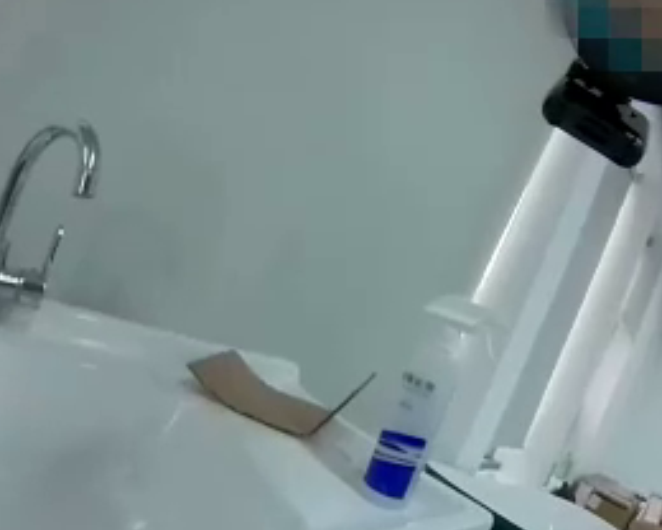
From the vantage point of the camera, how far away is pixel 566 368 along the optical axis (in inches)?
79.92

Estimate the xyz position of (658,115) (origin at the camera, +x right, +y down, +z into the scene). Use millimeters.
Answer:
(1781, -1056, 1807)

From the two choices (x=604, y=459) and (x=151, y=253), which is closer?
(x=151, y=253)

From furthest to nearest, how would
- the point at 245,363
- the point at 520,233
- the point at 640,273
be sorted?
the point at 640,273 > the point at 520,233 > the point at 245,363

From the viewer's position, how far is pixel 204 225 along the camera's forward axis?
864mm

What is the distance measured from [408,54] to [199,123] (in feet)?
1.934

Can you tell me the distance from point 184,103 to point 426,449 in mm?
774

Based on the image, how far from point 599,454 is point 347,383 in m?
3.116

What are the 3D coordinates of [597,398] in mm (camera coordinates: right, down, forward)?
(2144, 994, 2488)

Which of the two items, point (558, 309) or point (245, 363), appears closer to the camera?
point (245, 363)

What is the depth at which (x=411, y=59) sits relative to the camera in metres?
1.077

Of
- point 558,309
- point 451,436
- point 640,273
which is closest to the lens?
point 451,436

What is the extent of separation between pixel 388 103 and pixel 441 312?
0.828 metres

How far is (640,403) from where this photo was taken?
9.923ft

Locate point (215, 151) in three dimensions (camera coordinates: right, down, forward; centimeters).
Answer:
(-23.9, -23.5, 85.3)

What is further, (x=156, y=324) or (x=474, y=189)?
(x=474, y=189)

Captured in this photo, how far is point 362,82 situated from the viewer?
40.00 inches

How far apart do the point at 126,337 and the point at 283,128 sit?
0.558 metres

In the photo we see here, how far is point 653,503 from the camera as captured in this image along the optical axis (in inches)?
66.51

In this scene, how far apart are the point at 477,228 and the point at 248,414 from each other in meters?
1.131

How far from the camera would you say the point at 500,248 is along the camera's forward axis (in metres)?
1.489

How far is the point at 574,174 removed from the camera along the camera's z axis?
1412 mm

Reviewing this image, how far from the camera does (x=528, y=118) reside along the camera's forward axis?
143.1cm
